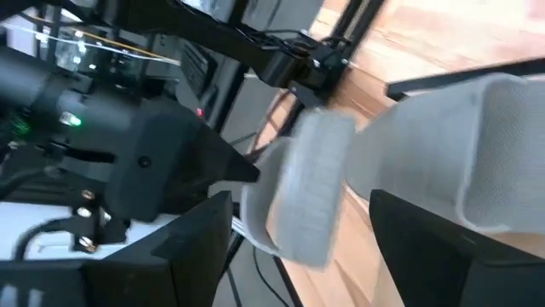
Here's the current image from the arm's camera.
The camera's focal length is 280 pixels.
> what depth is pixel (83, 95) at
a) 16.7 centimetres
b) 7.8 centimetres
a)
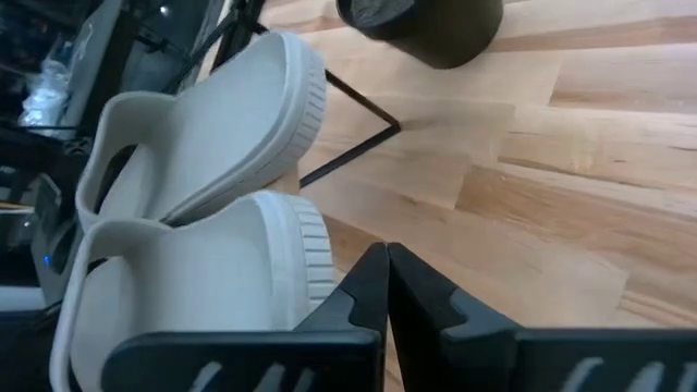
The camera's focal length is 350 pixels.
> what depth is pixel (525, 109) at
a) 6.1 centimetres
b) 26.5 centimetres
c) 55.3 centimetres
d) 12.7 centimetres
b)
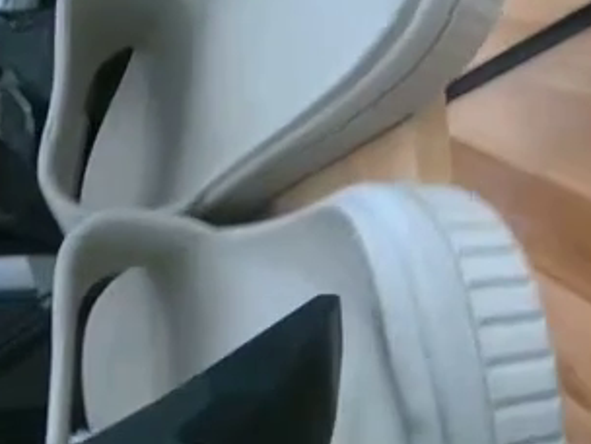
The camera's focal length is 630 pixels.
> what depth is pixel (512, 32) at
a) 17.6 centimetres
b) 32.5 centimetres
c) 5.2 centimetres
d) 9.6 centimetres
b)
